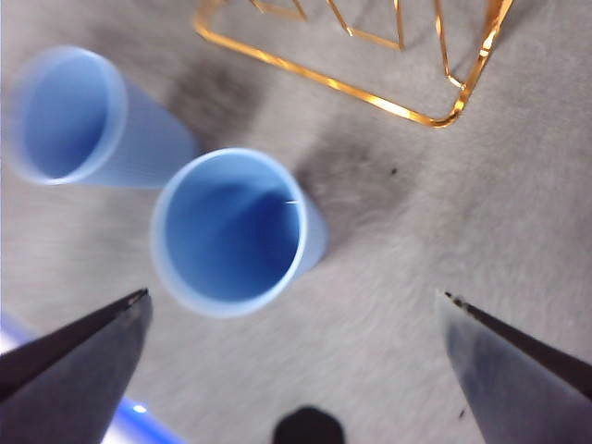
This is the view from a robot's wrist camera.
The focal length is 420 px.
(1) The blue cup at (x=87, y=127) sideways from the fingers: how far?
(A) 15.9 centimetres left
(B) 15.9 centimetres right
Solution: (A) 15.9 centimetres left
(2) how far ahead of the gripper tips is the blue cup at (x=87, y=127) along its axis
(A) 9.6 centimetres
(B) 20.8 centimetres
Solution: (B) 20.8 centimetres
